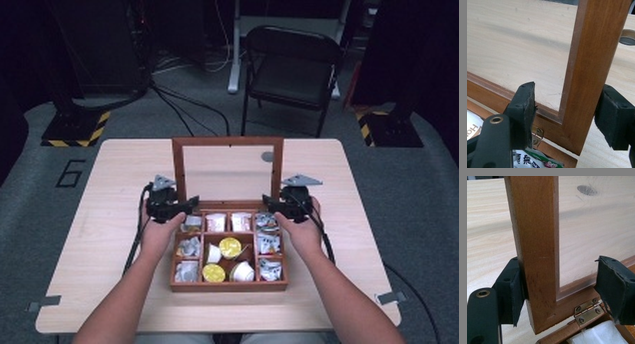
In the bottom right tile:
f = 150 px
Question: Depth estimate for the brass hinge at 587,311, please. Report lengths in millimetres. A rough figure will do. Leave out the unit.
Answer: 108

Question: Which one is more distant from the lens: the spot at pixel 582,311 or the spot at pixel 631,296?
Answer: spot at pixel 582,311

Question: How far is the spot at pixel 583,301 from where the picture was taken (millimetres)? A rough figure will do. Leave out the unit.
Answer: 100

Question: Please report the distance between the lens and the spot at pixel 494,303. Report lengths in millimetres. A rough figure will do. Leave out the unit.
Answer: 61

